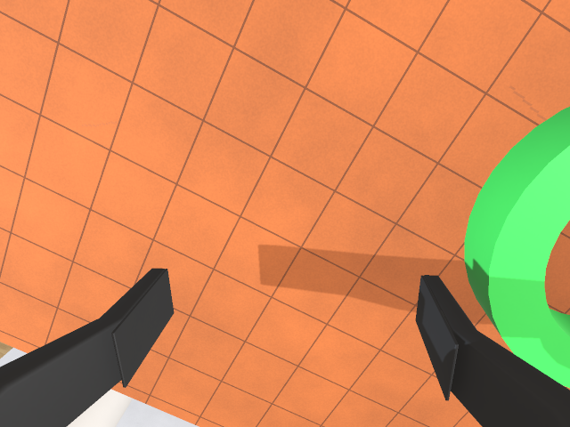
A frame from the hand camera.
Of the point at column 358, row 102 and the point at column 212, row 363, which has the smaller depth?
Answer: The point at column 358, row 102 is nearer the lens.
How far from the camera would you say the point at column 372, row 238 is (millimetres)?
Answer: It's 147 mm away.
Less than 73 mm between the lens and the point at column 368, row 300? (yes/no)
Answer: No
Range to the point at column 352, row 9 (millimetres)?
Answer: Maybe 120 mm.
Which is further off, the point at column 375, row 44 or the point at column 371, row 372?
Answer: The point at column 371, row 372, it's more distant.
